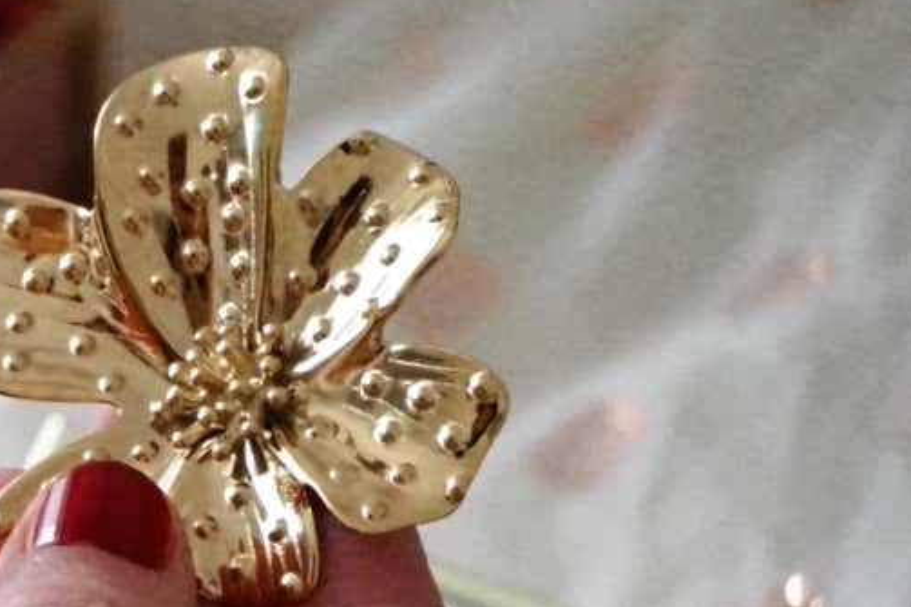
### length the flower petal at (x=192, y=187) please
2.5 centimeters.

### Determine the physical width of the flower petal at (x=192, y=187).
1.4 centimeters.

### What's the distance to the flower petal at (x=192, y=187) from the camera position?
45.5 centimeters.

